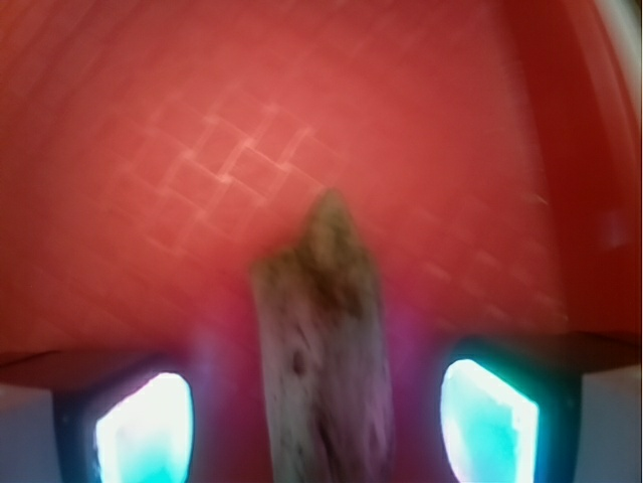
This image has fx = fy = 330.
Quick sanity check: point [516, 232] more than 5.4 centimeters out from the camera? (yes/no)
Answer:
Yes
